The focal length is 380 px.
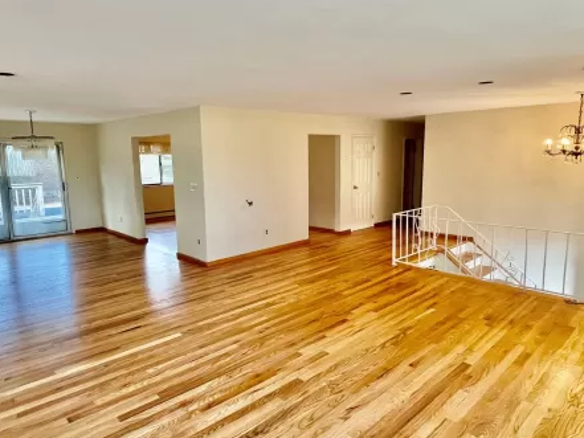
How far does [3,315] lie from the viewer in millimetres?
3953

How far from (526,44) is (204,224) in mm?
4198

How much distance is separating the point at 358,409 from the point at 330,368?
468 mm

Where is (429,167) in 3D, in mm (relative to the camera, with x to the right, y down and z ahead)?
(2583, -1007, 7344)

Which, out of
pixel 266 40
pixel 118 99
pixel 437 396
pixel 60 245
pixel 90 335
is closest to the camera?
pixel 266 40

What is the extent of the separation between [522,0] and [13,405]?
3.75 metres

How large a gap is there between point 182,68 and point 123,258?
4133mm

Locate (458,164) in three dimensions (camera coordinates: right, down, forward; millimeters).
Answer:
(2971, -1003, 6982)

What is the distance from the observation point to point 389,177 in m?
8.52

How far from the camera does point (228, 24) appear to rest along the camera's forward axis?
75.0 inches

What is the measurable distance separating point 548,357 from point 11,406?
389 cm

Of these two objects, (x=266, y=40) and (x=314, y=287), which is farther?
(x=314, y=287)

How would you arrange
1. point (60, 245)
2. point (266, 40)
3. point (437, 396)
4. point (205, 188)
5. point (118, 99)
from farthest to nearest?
point (60, 245) > point (205, 188) > point (118, 99) > point (437, 396) > point (266, 40)

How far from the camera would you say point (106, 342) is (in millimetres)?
3381

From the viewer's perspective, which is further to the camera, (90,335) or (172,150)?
(172,150)

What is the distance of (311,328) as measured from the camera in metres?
3.61

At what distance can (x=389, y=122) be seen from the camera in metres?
8.30

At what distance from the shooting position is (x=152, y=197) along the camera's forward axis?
9.50 meters

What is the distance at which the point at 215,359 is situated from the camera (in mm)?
3117

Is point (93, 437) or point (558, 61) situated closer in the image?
point (93, 437)

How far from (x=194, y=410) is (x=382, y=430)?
1163 mm

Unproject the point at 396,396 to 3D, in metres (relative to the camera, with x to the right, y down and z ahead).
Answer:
(0.68, 1.17, 2.68)

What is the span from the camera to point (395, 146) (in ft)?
27.9
